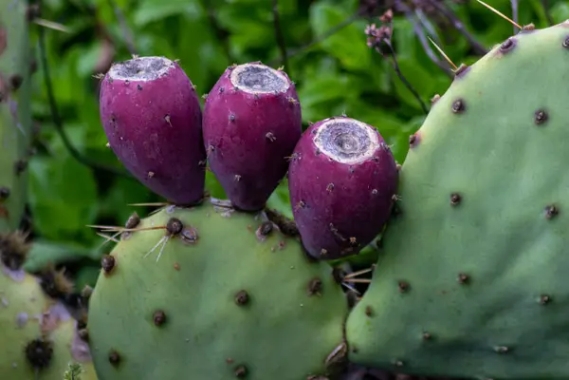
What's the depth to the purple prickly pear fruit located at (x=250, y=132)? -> 506 mm
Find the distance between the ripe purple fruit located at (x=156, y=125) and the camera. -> 516 mm
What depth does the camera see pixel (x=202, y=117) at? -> 525 mm
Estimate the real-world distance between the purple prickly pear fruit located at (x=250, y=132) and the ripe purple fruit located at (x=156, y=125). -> 44 mm
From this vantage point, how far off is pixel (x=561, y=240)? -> 509 mm
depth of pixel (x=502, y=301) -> 520 mm
